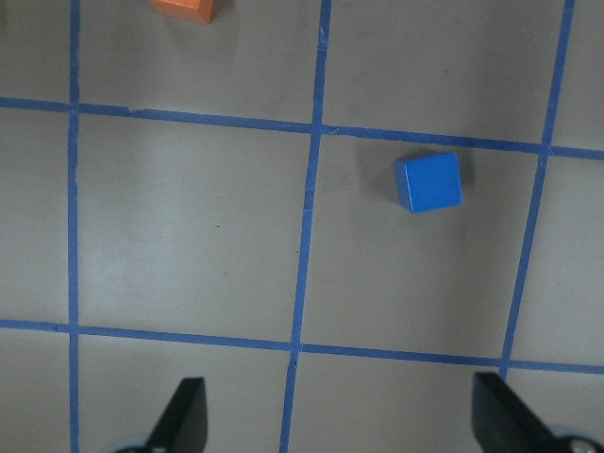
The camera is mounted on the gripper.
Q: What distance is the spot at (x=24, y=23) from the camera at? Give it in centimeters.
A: Approximately 42.7 centimeters.
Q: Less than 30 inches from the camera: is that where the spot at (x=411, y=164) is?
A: Yes.
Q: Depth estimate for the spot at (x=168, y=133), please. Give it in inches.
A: Approximately 17.6 inches.
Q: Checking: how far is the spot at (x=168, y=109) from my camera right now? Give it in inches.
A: Approximately 17.4 inches.
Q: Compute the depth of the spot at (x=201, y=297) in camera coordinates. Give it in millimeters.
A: Approximately 478 millimeters.
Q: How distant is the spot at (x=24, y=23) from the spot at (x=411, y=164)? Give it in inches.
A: Approximately 15.7 inches.
